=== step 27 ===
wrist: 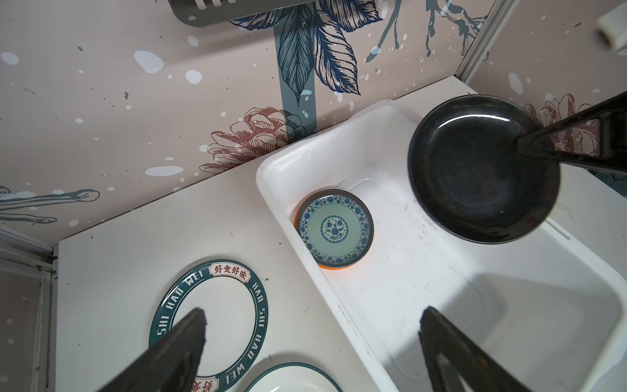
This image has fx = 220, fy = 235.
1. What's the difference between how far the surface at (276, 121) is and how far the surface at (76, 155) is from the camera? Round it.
16 centimetres
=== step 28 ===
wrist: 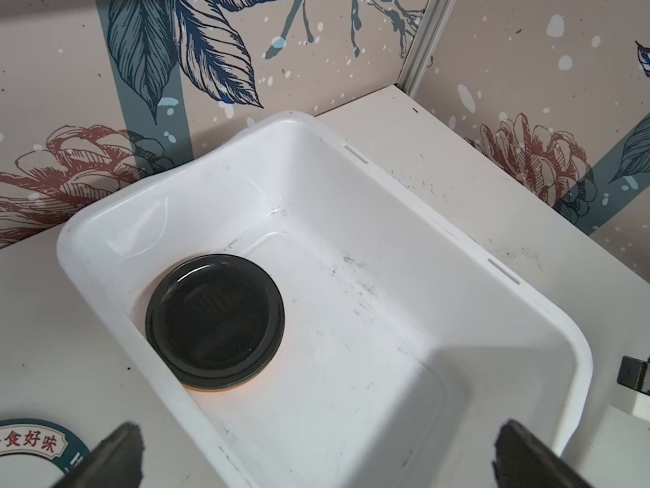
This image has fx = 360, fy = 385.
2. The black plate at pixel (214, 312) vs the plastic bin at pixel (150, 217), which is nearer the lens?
the plastic bin
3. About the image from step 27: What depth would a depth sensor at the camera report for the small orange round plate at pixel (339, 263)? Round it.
40 centimetres
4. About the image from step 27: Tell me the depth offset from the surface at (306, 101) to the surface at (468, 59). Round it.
19 centimetres
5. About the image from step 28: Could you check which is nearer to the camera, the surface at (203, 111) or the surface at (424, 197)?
the surface at (203, 111)
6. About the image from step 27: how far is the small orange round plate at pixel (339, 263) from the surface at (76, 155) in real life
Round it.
47 centimetres
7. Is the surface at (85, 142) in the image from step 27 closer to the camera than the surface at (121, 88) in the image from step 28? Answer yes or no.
yes
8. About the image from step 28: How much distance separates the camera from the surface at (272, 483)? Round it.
36 centimetres
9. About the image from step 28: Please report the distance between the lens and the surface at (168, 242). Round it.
40 centimetres
